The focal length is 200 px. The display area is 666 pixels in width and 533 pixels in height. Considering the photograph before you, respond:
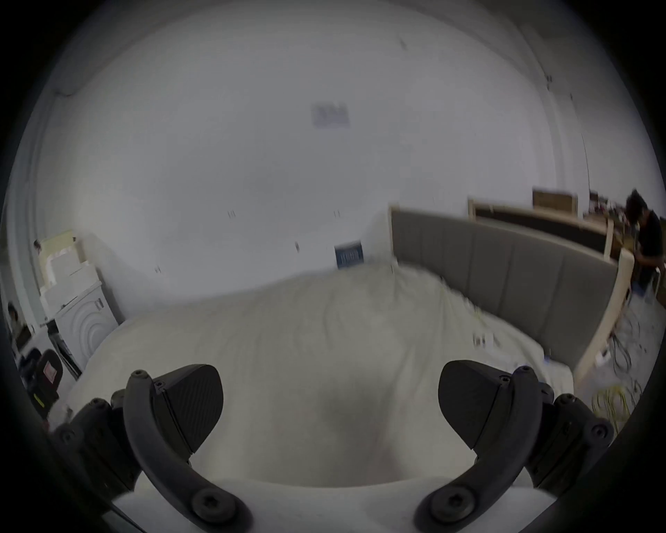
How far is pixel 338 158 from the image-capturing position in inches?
41.22

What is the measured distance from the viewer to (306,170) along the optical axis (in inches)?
40.56

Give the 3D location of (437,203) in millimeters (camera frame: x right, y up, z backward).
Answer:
(776, 474, -1283)

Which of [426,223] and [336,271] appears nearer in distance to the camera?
[426,223]

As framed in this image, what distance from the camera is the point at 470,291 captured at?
0.59 metres

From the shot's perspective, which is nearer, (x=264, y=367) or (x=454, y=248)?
(x=264, y=367)

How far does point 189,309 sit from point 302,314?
73.2 centimetres

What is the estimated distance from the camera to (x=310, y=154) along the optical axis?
1.00 meters

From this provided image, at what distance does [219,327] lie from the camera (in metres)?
0.73

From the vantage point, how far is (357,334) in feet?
1.94

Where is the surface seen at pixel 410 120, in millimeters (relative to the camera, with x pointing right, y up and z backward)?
(528, 1007, -1044)

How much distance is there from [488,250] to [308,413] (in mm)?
671

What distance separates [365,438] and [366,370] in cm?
18.3

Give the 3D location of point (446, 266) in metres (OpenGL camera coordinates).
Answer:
(0.455, 0.002, -0.706)

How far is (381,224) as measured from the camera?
123.2 cm

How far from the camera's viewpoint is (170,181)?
841 mm

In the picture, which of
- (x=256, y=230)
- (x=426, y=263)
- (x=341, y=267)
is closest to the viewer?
(x=426, y=263)

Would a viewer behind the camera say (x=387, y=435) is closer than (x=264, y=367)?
Yes

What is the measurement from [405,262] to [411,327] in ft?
1.68

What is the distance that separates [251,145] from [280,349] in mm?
1042

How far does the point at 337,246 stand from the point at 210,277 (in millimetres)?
828

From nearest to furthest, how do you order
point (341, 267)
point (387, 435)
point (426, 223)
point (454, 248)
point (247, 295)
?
point (387, 435) → point (454, 248) → point (426, 223) → point (247, 295) → point (341, 267)

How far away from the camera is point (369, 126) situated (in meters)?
1.01
